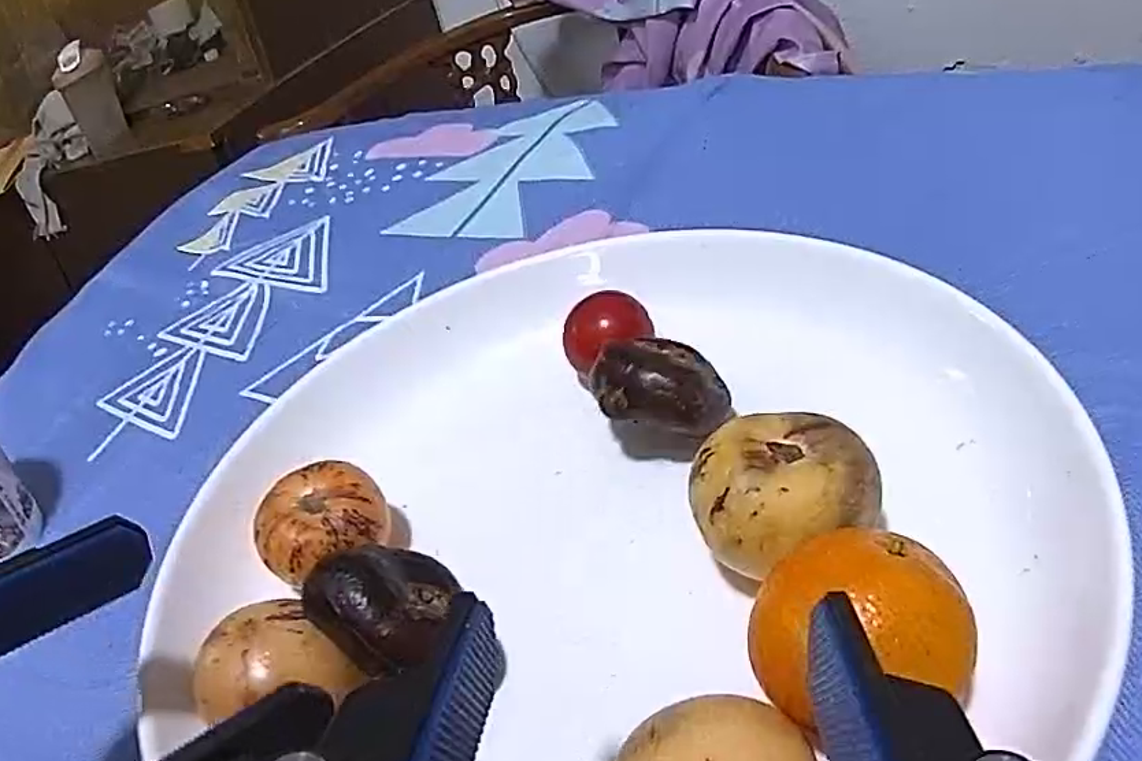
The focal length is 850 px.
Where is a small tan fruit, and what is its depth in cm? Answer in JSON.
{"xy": [774, 483], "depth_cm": 18.6}
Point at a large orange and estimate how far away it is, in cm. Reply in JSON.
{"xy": [911, 607], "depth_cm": 15.0}
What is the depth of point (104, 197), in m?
1.05
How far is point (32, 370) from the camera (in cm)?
41.0
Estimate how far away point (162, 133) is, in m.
1.00
